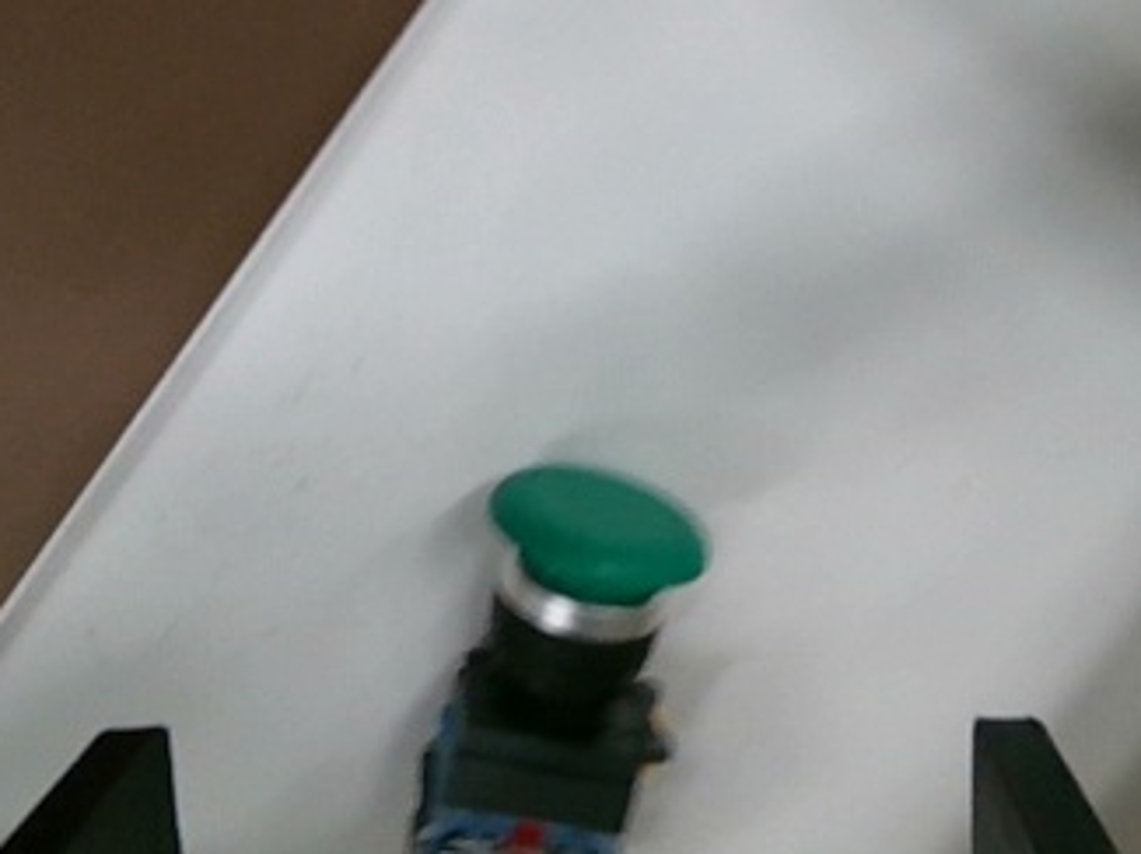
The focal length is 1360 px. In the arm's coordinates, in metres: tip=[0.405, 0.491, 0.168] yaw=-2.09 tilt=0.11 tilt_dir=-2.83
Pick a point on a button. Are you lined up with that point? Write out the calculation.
Button: at (565, 708)
Where the gripper would land: (561, 532)
Error right in the image ≈ 0.000 m
Error up in the image ≈ -0.034 m
Image right, in the arm's axes = (cos(yaw), sin(yaw)) = (cos(-2.09), sin(-2.09)) = (-0.496, -0.868)
Image up, in the arm's axes = (-sin(yaw), cos(yaw)) = (0.868, -0.496)
Move = error right · image right + error up · image up = 0.000 · (-0.496, -0.868) + (-0.034) · (0.868, -0.496) = (-0.030, 0.017) m
Target = tip + move = (0.405, 0.491) + (-0.030, 0.017) = (0.375, 0.508) m
Distance to move = √((-0.030)² + 0.017²) = 0.034 m
Lined up (within 0.02 m)? 0.034 ≥ 0.02, so no
